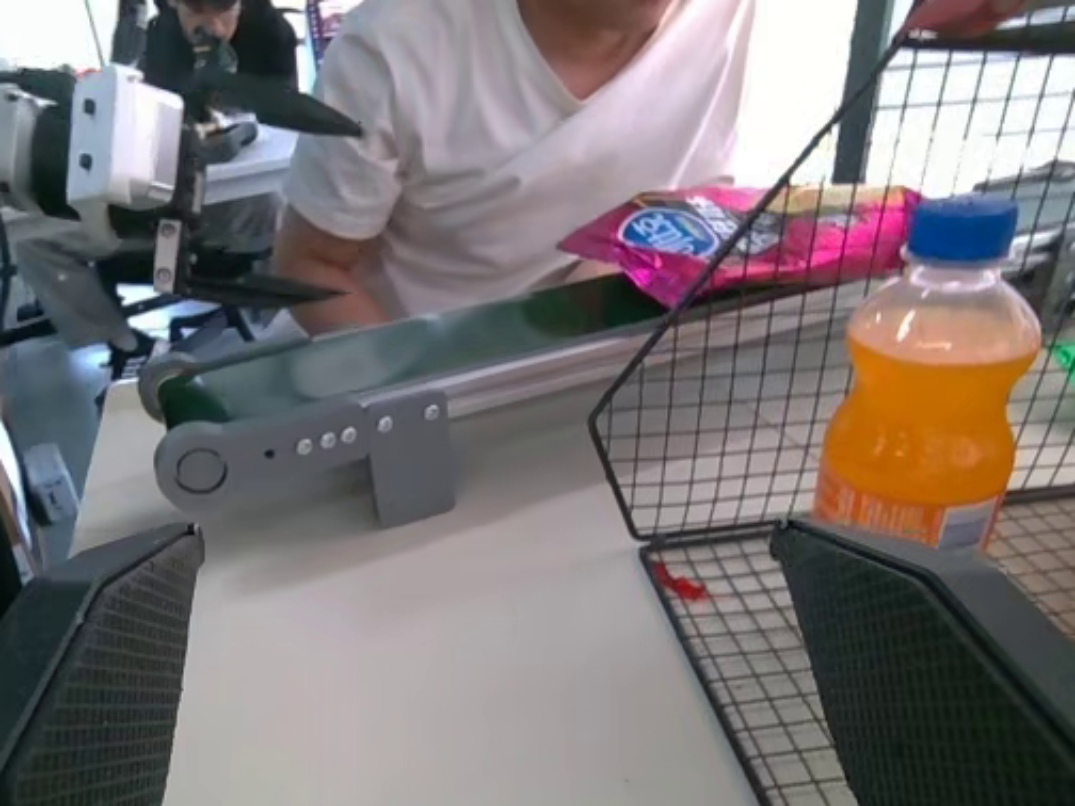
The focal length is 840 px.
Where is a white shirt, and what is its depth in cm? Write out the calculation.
Position in the image: (544, 107)
Edge pixels: (295, 152), (730, 152)
Span in the image = 730 − 295 = 435 px
True span ≈ 44.3 cm
Depth = focal length × true span / span in the image = 840 × 44.3 / 435 = 85.5 cm
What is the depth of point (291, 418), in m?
0.391
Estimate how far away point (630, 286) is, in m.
0.509
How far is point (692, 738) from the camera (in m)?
0.296
